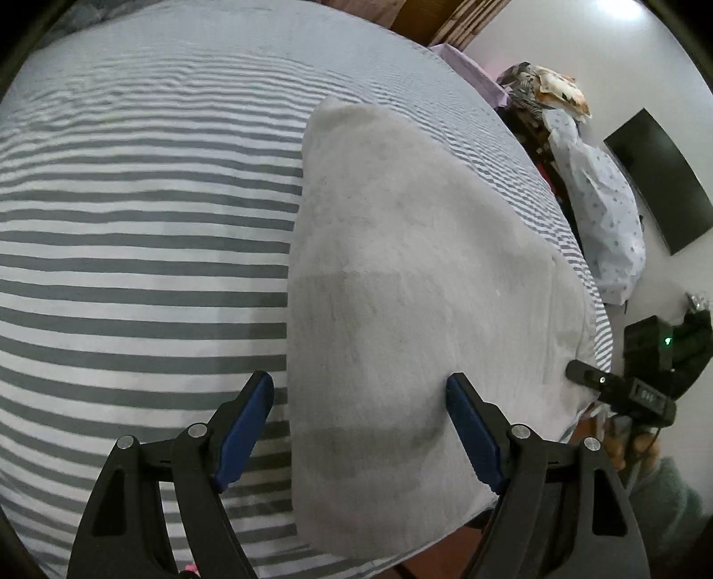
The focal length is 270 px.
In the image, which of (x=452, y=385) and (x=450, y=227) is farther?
(x=450, y=227)

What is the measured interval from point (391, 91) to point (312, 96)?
198mm

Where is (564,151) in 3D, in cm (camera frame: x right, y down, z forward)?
(135.0, -98.0, 119.6)

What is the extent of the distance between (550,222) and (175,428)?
2.396 ft

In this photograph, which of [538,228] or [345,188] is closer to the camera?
[345,188]

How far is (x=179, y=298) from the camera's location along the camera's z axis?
119 millimetres

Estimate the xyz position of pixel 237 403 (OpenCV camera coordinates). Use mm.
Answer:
(-42, 35, 85)

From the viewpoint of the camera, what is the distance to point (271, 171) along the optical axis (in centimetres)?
17.8

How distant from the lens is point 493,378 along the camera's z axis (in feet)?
0.451

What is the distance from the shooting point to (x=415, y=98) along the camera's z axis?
39.9cm

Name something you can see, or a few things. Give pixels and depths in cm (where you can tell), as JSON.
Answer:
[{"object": "black wall screen", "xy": [659, 178]}, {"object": "striped bed sheet", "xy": [133, 249], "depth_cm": 11.4}]

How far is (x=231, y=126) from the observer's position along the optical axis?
176 millimetres

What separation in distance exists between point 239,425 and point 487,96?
2.639 m

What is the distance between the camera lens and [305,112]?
0.225 m

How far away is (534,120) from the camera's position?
4.661 feet

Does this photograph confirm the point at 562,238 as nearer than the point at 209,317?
No

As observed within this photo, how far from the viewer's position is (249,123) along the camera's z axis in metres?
0.186
